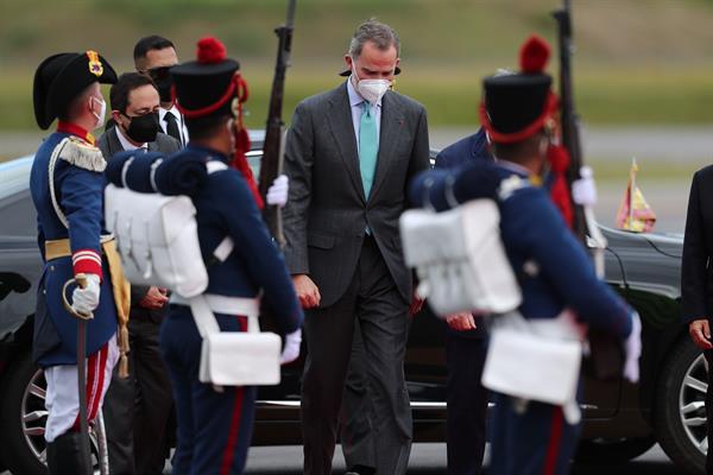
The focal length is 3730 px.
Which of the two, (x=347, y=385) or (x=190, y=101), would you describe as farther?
(x=347, y=385)

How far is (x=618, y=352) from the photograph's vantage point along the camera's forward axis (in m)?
12.1

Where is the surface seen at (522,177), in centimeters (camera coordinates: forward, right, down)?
(1182, 52, -19)

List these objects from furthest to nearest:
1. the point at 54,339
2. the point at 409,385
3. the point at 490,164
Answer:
the point at 409,385, the point at 54,339, the point at 490,164

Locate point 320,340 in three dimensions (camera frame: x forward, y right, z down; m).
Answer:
(16.91, -0.16, 0.47)

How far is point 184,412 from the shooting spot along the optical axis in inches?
521

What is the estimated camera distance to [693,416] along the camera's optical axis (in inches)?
745

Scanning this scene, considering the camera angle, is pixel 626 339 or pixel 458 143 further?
pixel 458 143

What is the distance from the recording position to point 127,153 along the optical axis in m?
13.7

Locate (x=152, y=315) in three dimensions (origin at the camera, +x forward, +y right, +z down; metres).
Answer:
(16.86, -0.92, 0.35)

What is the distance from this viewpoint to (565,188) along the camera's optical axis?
1216 centimetres

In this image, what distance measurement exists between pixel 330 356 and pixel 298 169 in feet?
2.83

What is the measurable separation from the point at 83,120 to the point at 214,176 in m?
2.59

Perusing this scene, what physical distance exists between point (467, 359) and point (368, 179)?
958 millimetres

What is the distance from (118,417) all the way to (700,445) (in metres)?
3.62

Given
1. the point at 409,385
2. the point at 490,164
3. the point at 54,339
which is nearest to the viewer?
the point at 490,164

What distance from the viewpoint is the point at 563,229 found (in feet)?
37.8

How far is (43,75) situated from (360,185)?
77.9 inches

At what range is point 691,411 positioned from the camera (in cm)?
1884

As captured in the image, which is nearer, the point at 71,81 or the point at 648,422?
the point at 71,81

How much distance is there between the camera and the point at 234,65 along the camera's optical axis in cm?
1315

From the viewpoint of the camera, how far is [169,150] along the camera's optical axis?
17.3 meters

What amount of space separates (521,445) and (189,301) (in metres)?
1.56
